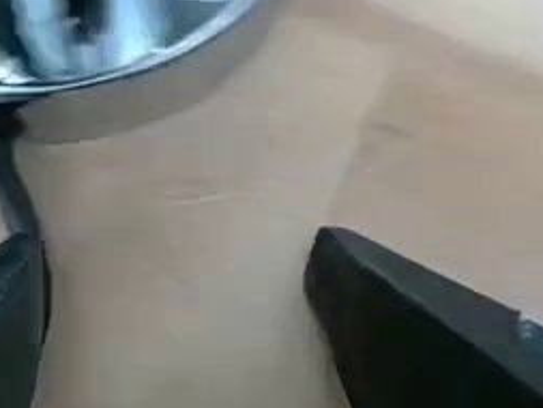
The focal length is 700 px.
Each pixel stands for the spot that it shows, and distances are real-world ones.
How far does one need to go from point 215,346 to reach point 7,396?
0.118ft

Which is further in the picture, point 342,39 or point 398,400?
point 342,39

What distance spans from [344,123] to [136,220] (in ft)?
0.13

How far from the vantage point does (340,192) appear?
0.12 metres

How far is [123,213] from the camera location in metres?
0.11

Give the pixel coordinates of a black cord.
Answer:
(7, 190)

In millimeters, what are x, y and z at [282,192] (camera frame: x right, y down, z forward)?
(1, -2, 116)

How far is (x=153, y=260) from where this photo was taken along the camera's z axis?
0.11 metres

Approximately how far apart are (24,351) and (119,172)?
0.123 ft

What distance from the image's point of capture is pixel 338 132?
12.0cm

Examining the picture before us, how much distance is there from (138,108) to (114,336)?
3.7 cm

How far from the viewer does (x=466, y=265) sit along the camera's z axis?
0.376ft

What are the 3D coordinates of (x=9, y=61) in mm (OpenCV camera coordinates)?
(-41, -22, 102)

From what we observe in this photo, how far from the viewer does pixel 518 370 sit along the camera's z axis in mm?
70

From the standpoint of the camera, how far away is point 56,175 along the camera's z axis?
11.2 cm

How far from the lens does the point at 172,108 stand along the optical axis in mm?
116
